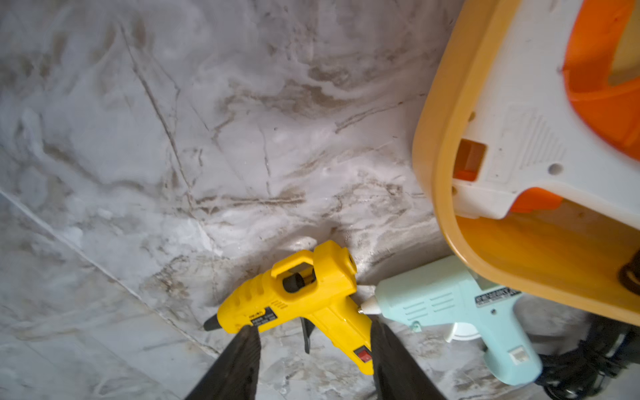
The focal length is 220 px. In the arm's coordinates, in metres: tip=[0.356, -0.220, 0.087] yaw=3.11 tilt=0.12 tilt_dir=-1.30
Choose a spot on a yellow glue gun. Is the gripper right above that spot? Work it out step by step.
Yellow glue gun: pixel (307, 285)
Where the gripper would land: (319, 266)
Offset right in the picture ≈ -0.008 m
Offset up in the picture ≈ -0.017 m
Picture right, in the arm's axes = (cos(yaw), sin(yaw)) = (cos(3.11), sin(3.11)) = (-1.000, 0.032)
Picture up, in the arm's axes = (-sin(yaw), cos(yaw)) = (-0.032, -1.000)
Move = offset right × picture right + offset up × picture up = -0.008 × (-1.000, 0.032) + (-0.017) × (-0.032, -1.000) = (0.009, 0.017) m
New position = tip + move = (0.356, -0.220) + (0.009, 0.017) = (0.365, -0.203) m
Distance to move = √(0.009² + 0.017²) = 0.019 m
Lined up (within 0.02 m)? 0.019 < 0.02, so yes
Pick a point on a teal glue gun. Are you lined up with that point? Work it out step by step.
Teal glue gun: pixel (434, 295)
Where the gripper would land: (319, 266)
Offset right in the picture ≈ 0.072 m
Offset up in the picture ≈ -0.016 m
Picture right, in the arm's axes = (cos(yaw), sin(yaw)) = (cos(3.11), sin(3.11)) = (-1.000, 0.032)
Picture up, in the arm's axes = (-sin(yaw), cos(yaw)) = (-0.032, -1.000)
Move = offset right × picture right + offset up × picture up = 0.072 × (-1.000, 0.032) + (-0.016) × (-0.032, -1.000) = (-0.071, 0.018) m
New position = tip + move = (0.356, -0.220) + (-0.071, 0.018) = (0.285, -0.202) m
Distance to move = √((-0.071)² + 0.018²) = 0.073 m
Lined up (within 0.02 m)? 0.073 ≥ 0.02, so no
